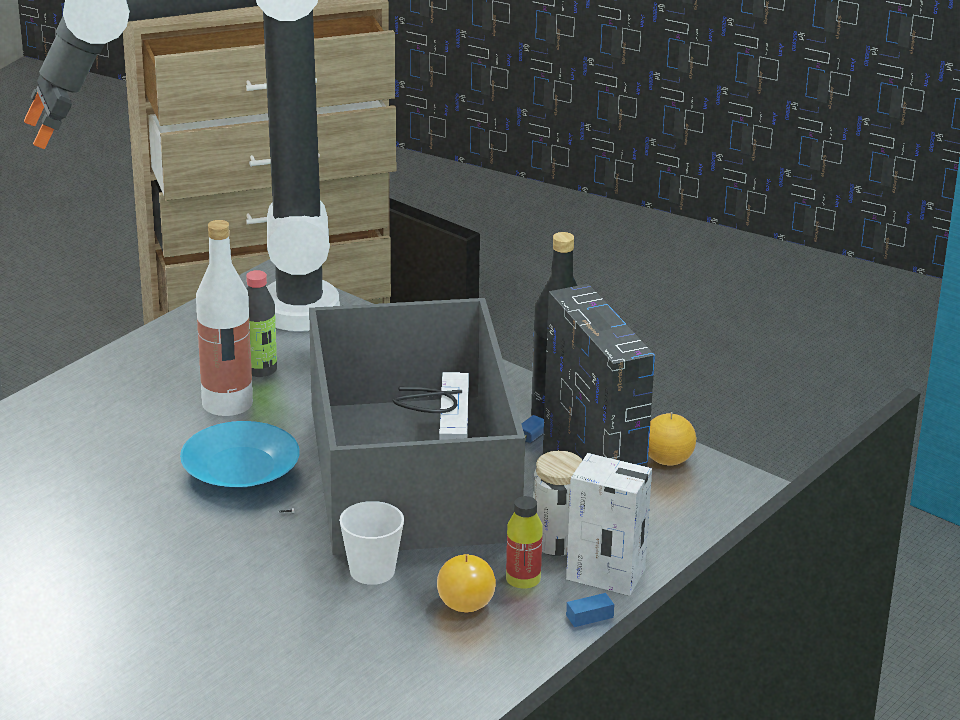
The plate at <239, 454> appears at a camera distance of 319cm.
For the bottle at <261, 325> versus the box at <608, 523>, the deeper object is the bottle.
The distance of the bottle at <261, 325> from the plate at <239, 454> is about 24cm.
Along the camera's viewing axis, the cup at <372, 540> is 288cm out.
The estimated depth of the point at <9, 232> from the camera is 561cm.
